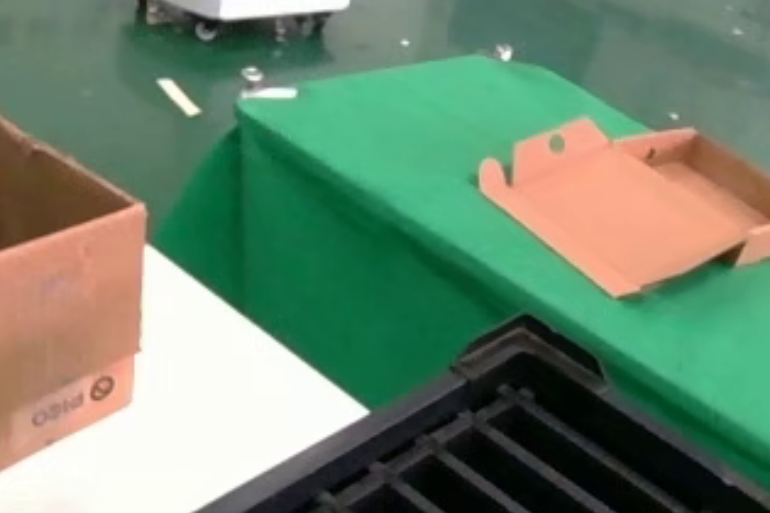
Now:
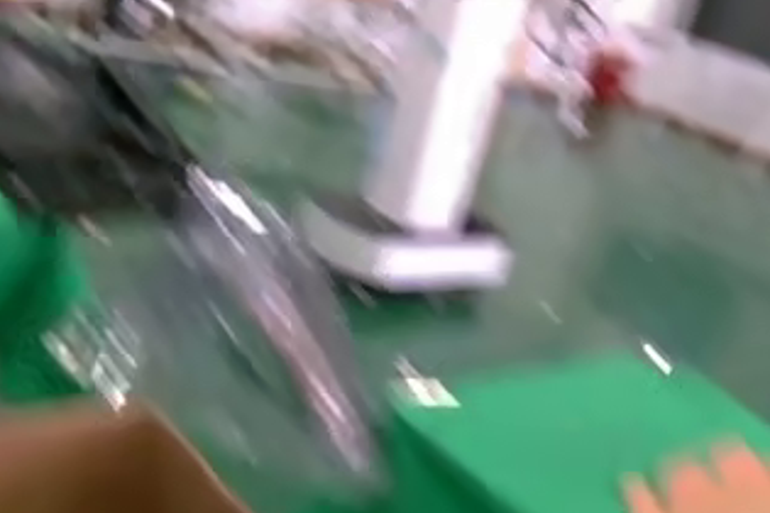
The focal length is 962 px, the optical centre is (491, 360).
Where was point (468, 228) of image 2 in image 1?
out of view
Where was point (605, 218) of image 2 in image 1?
out of view
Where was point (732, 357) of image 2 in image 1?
[591, 78]
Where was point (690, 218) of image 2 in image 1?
out of view
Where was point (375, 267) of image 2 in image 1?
out of view
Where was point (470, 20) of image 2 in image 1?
out of view
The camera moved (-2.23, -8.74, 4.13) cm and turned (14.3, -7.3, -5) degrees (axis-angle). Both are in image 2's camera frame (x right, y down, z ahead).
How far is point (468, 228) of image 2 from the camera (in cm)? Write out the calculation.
In image 1: out of view, so can't triangulate
Depth by eye ≈ 359.0 cm
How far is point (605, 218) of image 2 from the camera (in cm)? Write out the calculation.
In image 1: out of view, so can't triangulate
Depth by eye ≈ 550.9 cm
